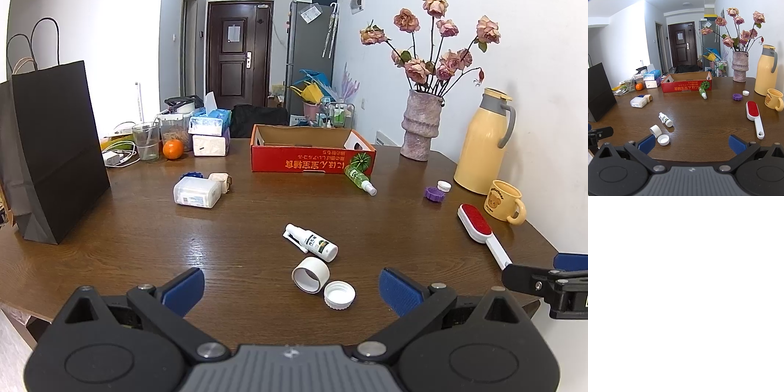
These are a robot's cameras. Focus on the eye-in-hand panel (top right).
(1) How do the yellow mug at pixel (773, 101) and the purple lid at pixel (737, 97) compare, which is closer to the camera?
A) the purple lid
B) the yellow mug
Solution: B
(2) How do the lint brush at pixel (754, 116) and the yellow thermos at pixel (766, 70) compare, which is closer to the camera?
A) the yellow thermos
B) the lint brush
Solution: B
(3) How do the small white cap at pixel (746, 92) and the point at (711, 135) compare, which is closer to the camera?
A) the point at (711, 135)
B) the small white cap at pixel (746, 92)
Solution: A
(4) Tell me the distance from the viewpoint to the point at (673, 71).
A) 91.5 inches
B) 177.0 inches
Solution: B
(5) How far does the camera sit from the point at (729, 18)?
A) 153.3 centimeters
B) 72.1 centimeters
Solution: A
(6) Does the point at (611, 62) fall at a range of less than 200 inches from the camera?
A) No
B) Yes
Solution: B
